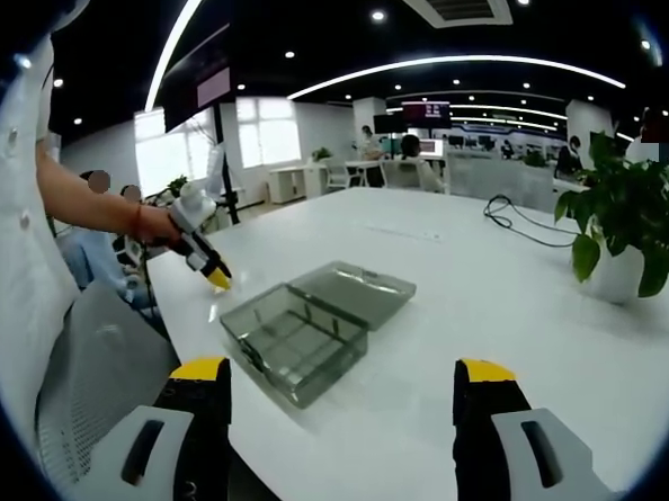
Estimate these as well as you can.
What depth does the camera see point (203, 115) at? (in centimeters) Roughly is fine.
Looks like 388 cm.
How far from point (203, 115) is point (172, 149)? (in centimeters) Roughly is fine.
About 96 cm.
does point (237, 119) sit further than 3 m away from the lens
Yep.
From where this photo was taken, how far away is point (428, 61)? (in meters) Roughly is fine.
Somewhere near 2.83 m.
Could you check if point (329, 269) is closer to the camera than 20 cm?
Nope.
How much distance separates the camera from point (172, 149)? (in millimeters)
Roughly 3664 mm from the viewpoint.
